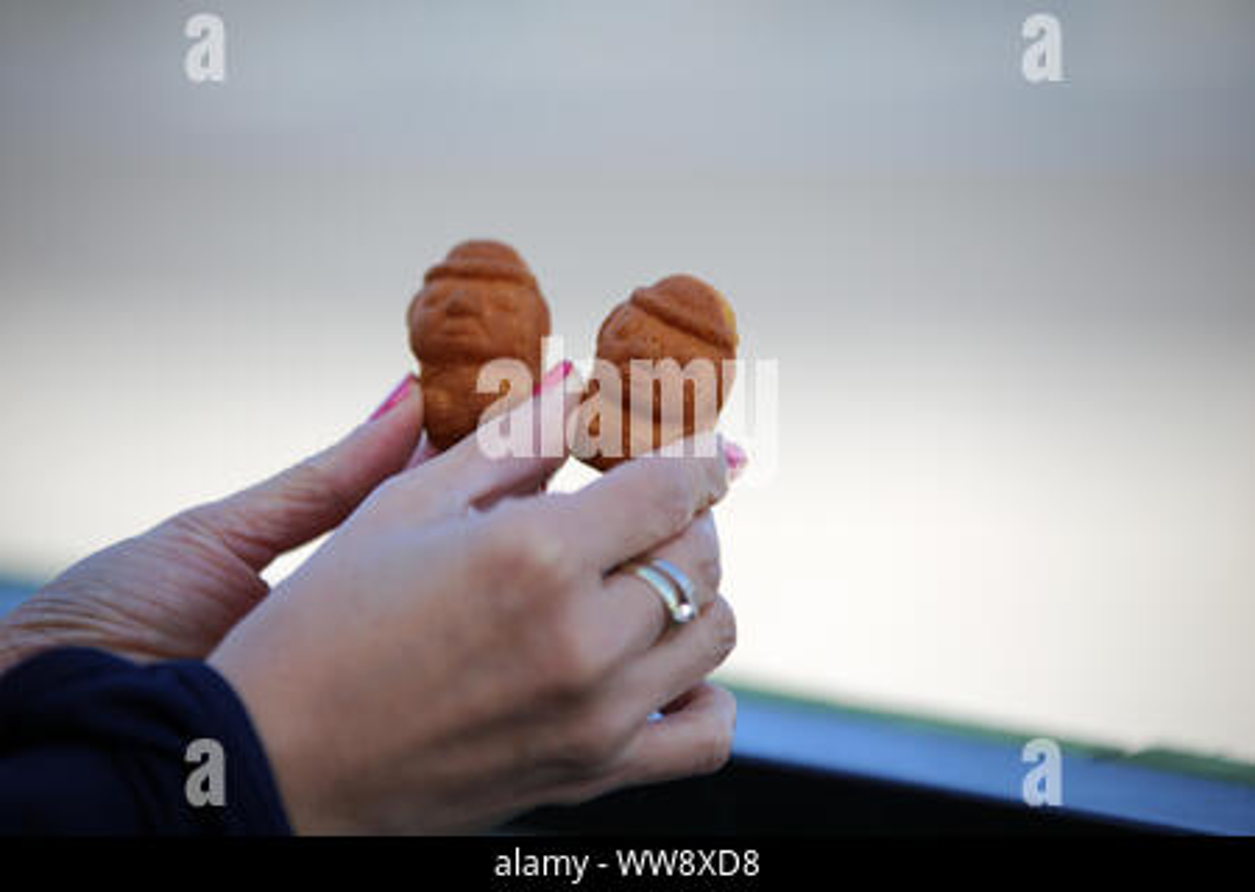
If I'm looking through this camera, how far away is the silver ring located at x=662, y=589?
262 mm

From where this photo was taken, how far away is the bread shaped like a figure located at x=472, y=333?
313 mm

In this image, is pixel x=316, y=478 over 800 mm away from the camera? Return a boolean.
False

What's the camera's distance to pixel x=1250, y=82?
385 mm

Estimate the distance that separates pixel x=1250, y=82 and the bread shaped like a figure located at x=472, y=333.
271 mm

